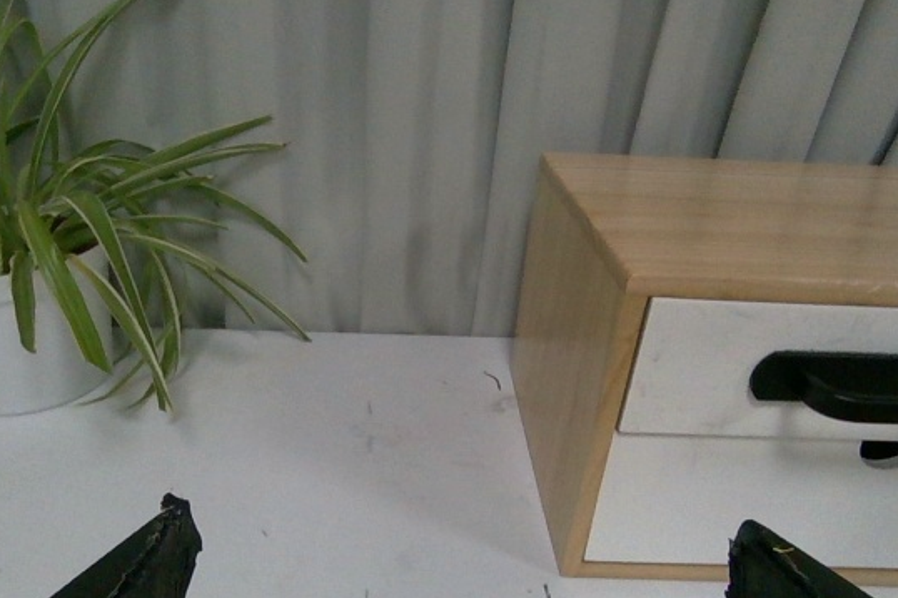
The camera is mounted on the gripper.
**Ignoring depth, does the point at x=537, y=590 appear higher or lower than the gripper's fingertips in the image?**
lower

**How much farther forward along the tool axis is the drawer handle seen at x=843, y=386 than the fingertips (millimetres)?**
204

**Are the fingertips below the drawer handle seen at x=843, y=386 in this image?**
yes

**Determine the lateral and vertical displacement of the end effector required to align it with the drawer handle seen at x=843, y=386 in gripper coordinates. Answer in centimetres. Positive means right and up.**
21.6, -10.1

